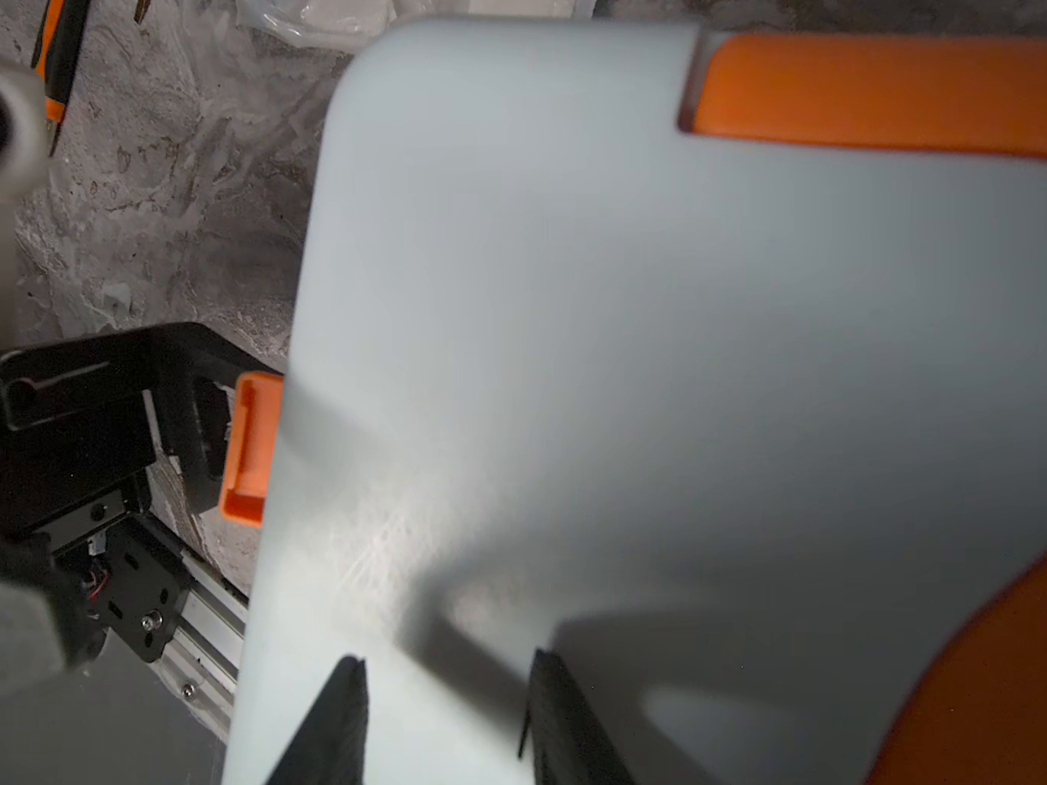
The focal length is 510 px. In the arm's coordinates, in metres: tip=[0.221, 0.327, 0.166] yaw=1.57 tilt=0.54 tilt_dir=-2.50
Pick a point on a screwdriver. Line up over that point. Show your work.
Screwdriver: at (59, 39)
Going straight down, the gripper lands at: (463, 680)
Offset right in the image: about -0.327 m
Offset up in the image: about 0.257 m
Image right, in the arm's axes = (cos(yaw), sin(yaw)) = (cos(1.57), sin(1.57)) = (0.001, 1.000)
Image up, in the arm's axes = (-sin(yaw), cos(yaw)) = (-1.000, 0.001)
Move = offset right * image right + offset up * image up = -0.327 * (0.001, 1.000) + 0.257 * (-1.000, 0.001) = (-0.257, -0.327) m
Goal = tip + move = (0.221, 0.327) + (-0.257, -0.327) = (-0.036, 0.000) m
Length of the move = sqrt((-0.257)^2 + (-0.327)^2) = 0.416 m
Already lined up (within 0.02 m)? 0.416 >= 0.02, so no
